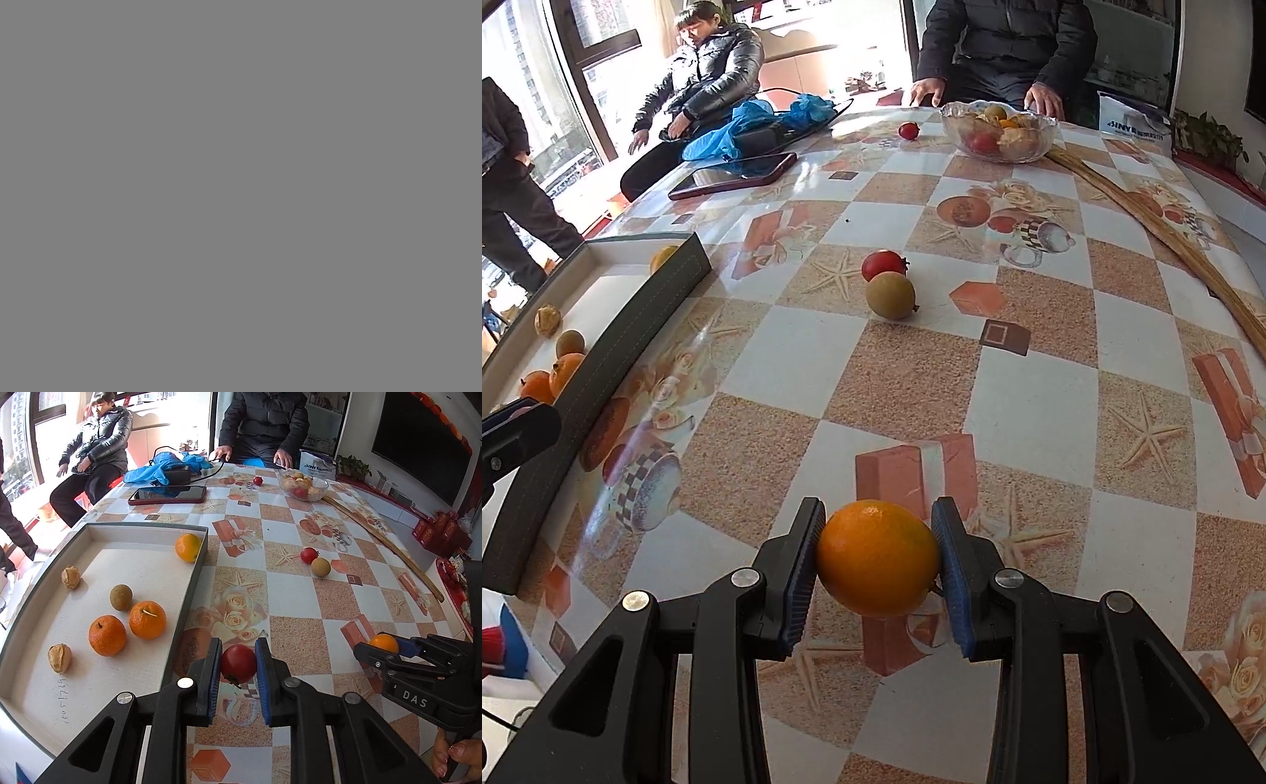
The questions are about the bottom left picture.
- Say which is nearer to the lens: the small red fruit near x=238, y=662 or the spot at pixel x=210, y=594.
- the small red fruit near x=238, y=662
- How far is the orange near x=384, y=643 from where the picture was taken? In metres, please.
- 0.15m
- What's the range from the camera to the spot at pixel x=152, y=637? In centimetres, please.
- 16cm
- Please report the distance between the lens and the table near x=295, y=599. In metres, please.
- 0.23m
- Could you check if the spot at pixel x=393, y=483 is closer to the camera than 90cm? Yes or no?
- no
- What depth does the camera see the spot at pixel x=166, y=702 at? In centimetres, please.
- 6cm
